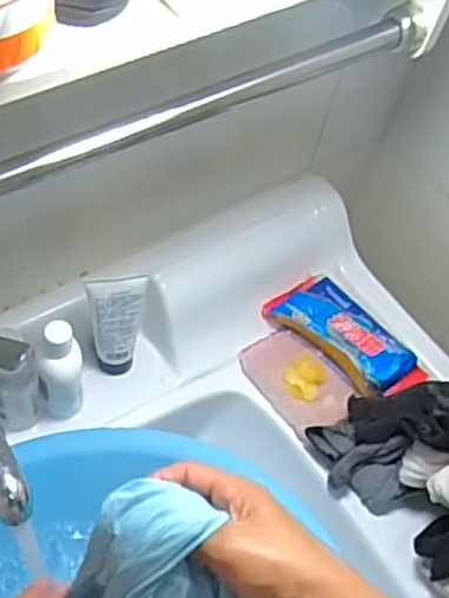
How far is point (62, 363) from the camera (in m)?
0.61
